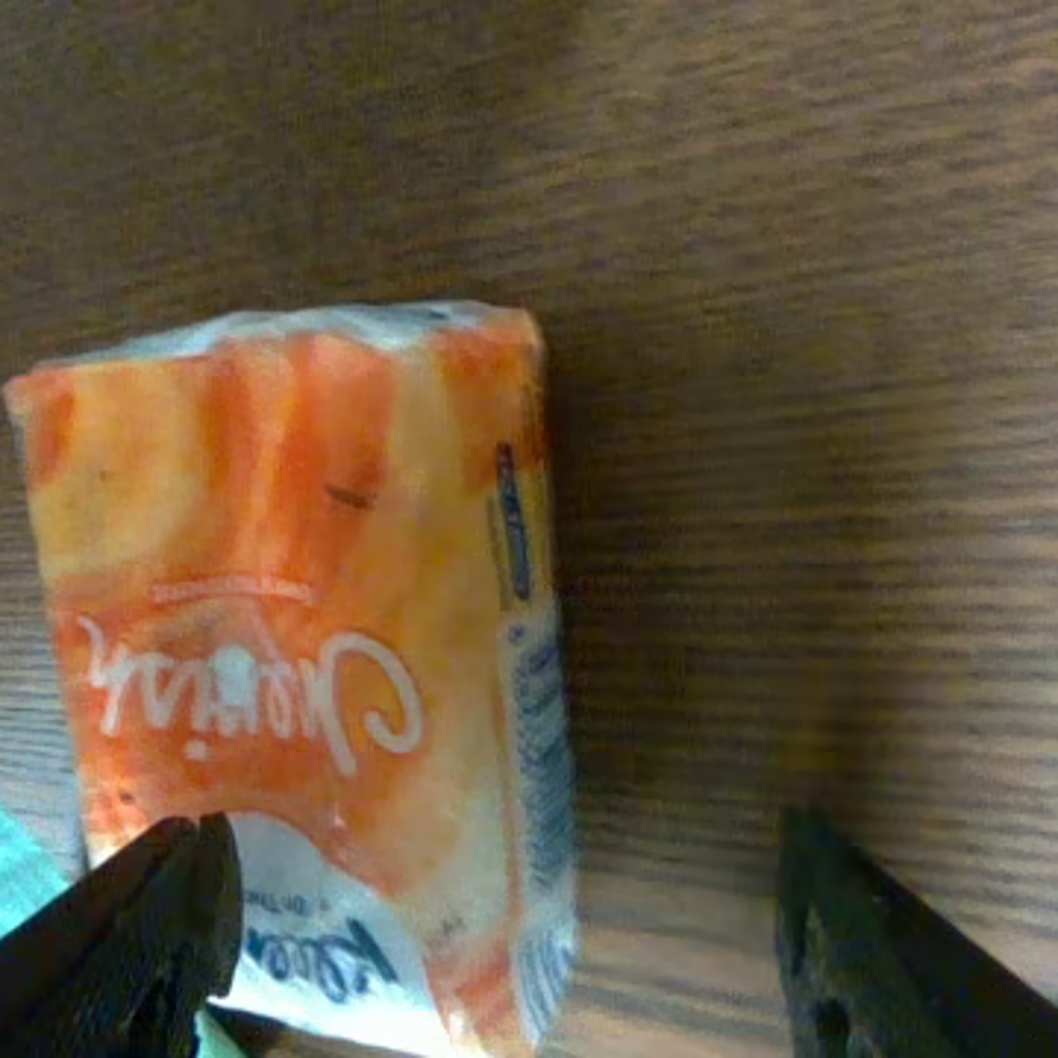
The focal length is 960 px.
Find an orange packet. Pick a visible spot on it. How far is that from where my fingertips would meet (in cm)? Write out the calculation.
Where the fingertips would meet: at (486, 876), depth ≈ 9.5 cm
Orange packet: at (283, 456), depth ≈ 8.5 cm
Ahead = object depth - fingertip depth = 8.5 - 9.5 = -1.0 cm
Right of the fingertips ≈ -1.8 cm
Down from the fingertips ≈ -4.1 cm
Total distance = √(ahead² + right² + down²) = √((-1.0)² + (-1.8)² + (-4.1)²) = 4.6 cm
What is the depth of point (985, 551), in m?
0.09
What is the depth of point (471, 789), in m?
0.09
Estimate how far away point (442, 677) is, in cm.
8.7
